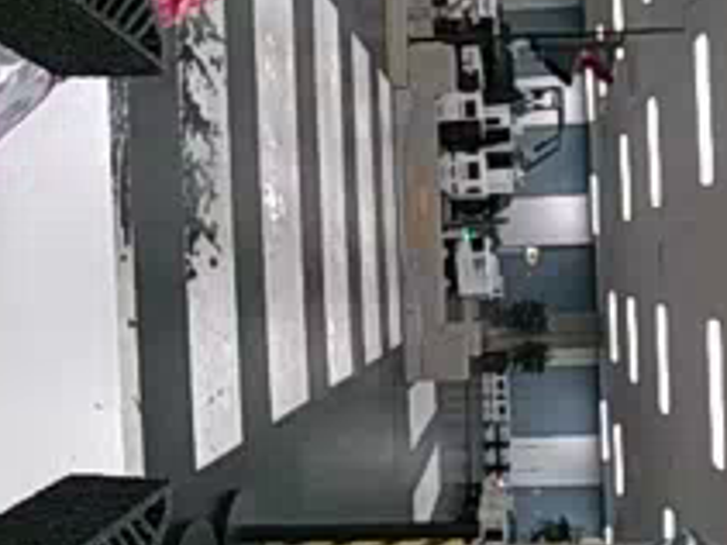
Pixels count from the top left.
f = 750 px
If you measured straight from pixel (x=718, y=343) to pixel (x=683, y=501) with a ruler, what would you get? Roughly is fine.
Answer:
approx. 232 centimetres
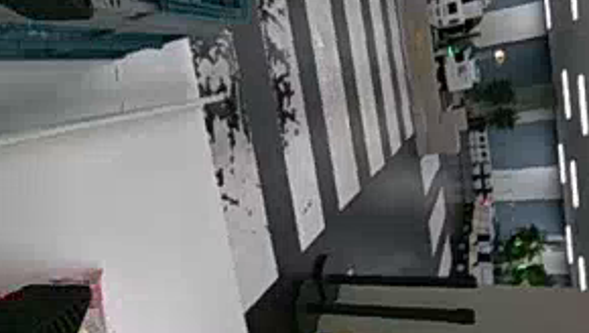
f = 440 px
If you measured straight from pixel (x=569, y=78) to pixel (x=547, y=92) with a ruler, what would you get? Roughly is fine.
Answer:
approx. 272 centimetres
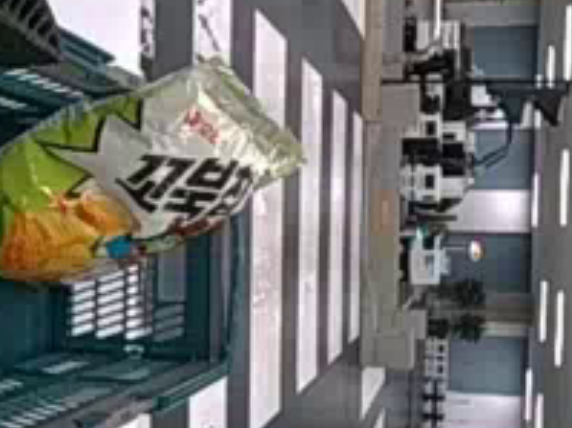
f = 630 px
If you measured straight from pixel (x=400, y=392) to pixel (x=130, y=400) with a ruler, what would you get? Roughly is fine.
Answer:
approx. 1116 centimetres
